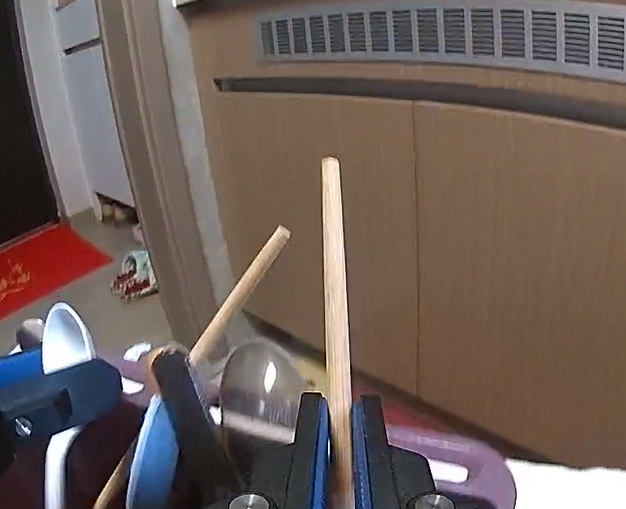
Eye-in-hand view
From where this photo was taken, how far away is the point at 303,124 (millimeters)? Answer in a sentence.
It's roughly 792 millimeters from the lens.
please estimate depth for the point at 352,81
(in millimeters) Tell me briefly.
Roughly 686 millimeters.
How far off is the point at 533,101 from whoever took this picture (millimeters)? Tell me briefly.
About 509 millimeters from the camera.
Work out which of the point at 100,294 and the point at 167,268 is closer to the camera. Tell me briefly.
Closer: the point at 167,268
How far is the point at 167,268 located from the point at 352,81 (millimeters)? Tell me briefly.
Roughly 623 millimeters.
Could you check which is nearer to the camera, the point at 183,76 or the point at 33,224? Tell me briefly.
the point at 183,76
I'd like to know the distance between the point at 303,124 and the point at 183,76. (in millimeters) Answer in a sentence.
It's about 315 millimeters.
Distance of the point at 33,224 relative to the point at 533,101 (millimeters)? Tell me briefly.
About 2274 millimeters.
